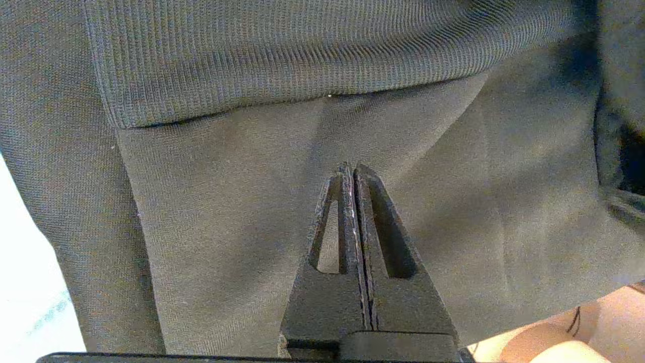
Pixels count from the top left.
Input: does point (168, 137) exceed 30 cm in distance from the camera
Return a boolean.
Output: false
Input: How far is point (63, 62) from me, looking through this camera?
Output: about 11.5 cm
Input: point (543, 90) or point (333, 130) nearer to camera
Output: point (333, 130)
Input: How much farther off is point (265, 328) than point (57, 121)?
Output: about 3.1 cm
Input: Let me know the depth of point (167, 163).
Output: about 12.1 cm
